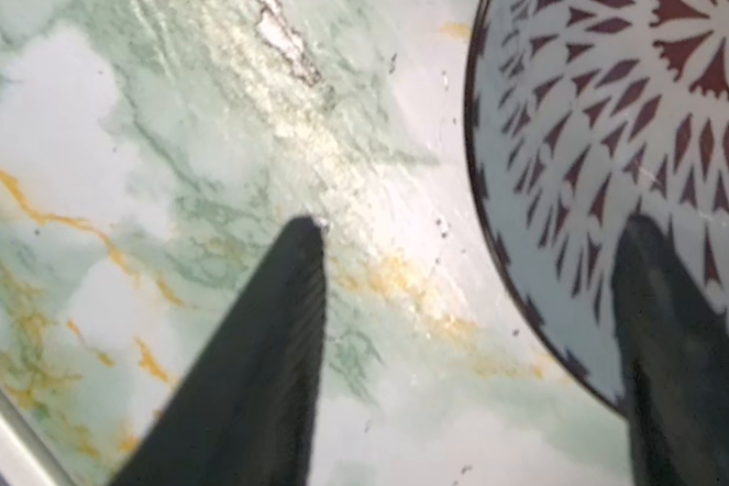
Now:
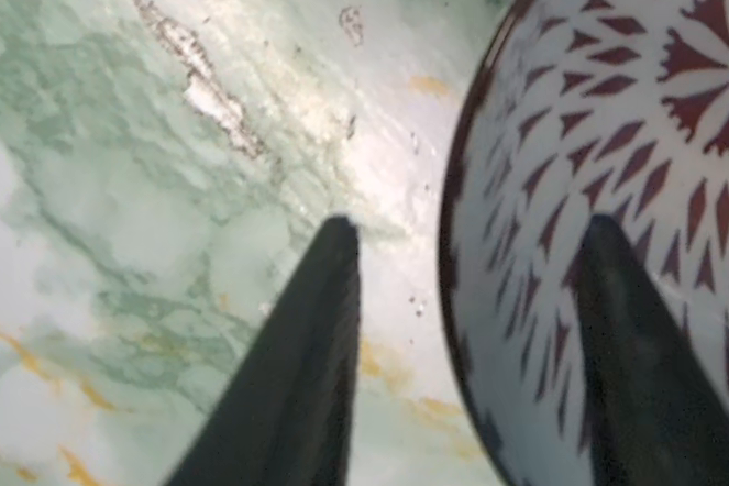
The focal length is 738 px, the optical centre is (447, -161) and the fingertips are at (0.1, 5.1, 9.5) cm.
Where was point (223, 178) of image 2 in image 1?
[285, 102]
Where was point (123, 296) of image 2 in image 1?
[196, 202]
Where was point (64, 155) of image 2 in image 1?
[157, 74]
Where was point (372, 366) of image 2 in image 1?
[400, 285]
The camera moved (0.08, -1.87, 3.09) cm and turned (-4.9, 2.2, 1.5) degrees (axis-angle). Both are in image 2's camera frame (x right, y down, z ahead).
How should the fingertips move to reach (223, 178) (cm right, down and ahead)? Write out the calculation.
Match in image 1: (285, 102)
Lens distortion: small
Without the rotation = (285, 102) rotated by (4.9, -2.2, -1.5) degrees = (266, 39)
Disparity in y = 39 − 178 = -139 px
Pixels from centre = 39 − (-161) = 200 px
Depth = (focal length × move down − pixels from centre × move ahead) / disparity = (738 × (-1.87) − 200 × 3.09) / (-139) = (-1380.06 − 618) / (-139) = -1998.06 / (-139) = 14.4 cm
Right of the camera ≈ -4.4 cm
Down from the camera ≈ 6.2 cm
From the fingertips = (right, down, depth) − fingertips = (-4.4, 6.2, 14.4) − (0.1, 5.1, 9.5) = (-4.5, 1.1, 4.9) cm
Is that point where the fingertips would close? no
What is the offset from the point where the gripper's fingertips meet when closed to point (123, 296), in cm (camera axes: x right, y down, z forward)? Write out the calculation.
Match in image 1: (196, 202)
Lens distortion: small
Without the rotation = (196, 202) rotated by (4.9, -2.2, -1.5) degrees = (183, 137)
Disparity in y = 137 − 296 = -159 px
Pixels from centre = 137 − (-161) = 298 px
Depth = (focal length × move down − pixels from centre × move ahead) / disparity = (738 × (-1.87) − 298 × 3.09) / (-159) = (-1380.06 − 920.82) / (-159) = -2300.88 / (-159) = 14.5 cm
Right of the camera ≈ -6.4 cm
Down from the camera ≈ 8.4 cm
From the fingertips = (right, down, depth) − fingertips = (-6.4, 8.4, 14.5) − (0.1, 5.1, 9.5) = (-6.5, 3.3, 5.0) cm
Is that point where the fingertips would close? no
